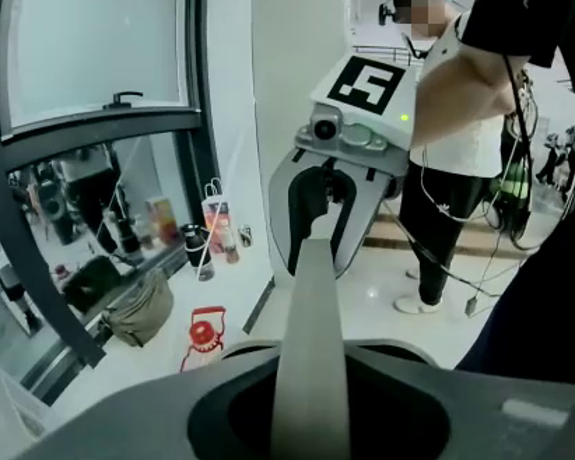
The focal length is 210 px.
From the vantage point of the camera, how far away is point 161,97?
2.652ft

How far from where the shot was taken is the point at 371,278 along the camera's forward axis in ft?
4.687

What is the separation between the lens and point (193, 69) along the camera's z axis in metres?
0.870

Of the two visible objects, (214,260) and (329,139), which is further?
(214,260)

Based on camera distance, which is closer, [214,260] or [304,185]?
[304,185]

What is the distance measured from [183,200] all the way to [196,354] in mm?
1000

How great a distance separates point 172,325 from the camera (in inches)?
26.87

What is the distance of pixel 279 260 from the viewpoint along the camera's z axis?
1.309 m

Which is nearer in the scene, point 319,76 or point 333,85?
point 333,85

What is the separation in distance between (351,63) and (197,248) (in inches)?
32.19

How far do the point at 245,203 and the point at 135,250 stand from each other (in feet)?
2.136

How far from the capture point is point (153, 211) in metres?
1.099

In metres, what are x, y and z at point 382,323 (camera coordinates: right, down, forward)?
(0.535, 0.536, 1.057)

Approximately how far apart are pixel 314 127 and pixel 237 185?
101.1cm

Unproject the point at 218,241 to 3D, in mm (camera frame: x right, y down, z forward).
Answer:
(-350, 55, 1060)

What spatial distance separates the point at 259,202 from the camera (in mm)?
1147

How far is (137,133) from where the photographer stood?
2.282ft
